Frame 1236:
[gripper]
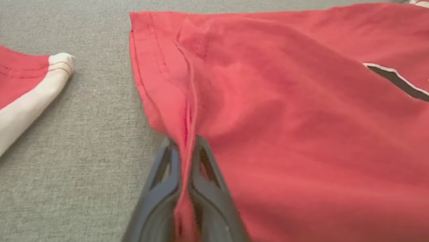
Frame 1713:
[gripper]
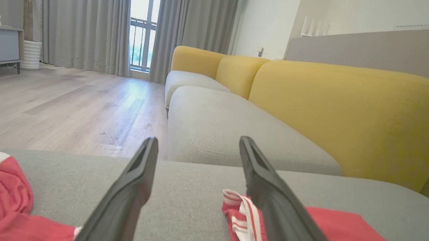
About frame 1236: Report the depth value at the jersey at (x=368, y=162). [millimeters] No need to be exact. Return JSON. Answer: {"result_mm": 149}
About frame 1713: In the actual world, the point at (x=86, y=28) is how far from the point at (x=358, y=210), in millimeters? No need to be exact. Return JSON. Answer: {"result_mm": 3862}
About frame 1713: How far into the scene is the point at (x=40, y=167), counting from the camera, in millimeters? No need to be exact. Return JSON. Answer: {"result_mm": 308}
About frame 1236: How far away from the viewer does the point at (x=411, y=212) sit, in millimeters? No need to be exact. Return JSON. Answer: {"result_mm": 129}
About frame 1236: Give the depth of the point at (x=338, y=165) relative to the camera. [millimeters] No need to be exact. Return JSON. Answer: {"result_mm": 147}
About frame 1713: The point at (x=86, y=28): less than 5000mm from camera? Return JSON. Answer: {"result": true}
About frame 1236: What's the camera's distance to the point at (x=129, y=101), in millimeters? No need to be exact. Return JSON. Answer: {"result_mm": 172}
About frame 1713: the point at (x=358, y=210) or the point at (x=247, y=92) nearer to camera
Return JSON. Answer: {"result": "point at (x=358, y=210)"}
